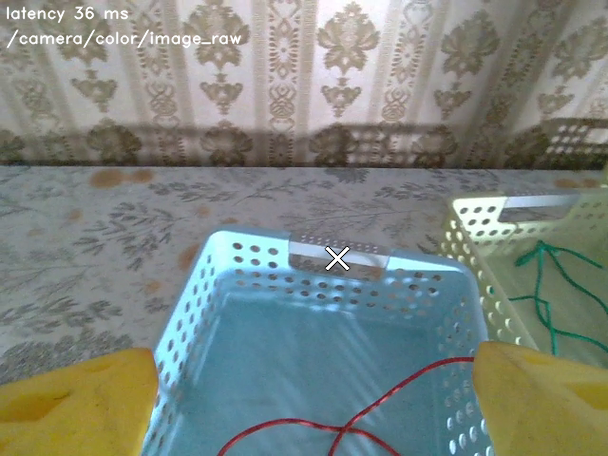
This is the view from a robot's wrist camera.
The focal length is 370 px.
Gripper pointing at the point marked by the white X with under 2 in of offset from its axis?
nope
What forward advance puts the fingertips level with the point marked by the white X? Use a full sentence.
The remaining forward travel before the fingers are even with the point marked by the white X is 7.4 in.
